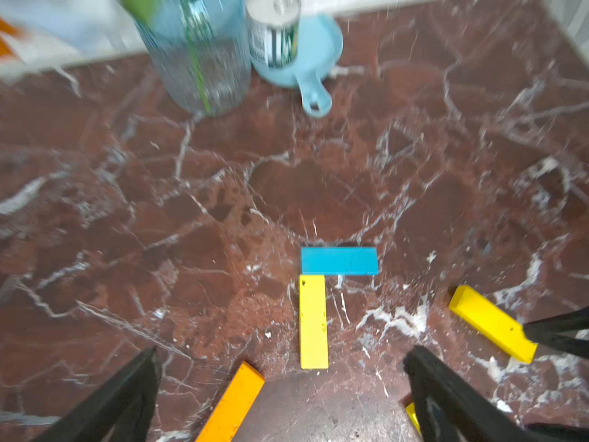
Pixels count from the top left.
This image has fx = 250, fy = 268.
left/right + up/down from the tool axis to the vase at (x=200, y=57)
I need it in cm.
9.6 cm to the left / 11.6 cm up.
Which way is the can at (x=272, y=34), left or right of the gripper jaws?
Left.
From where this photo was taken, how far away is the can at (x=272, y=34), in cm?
~32.6 cm.
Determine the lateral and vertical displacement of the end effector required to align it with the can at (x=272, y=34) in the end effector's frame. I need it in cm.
1.4 cm to the left / 14.4 cm up.
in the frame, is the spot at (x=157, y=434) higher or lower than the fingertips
Lower.
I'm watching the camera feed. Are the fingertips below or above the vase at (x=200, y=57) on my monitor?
Below.
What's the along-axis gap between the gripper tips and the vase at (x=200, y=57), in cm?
~27.0 cm.
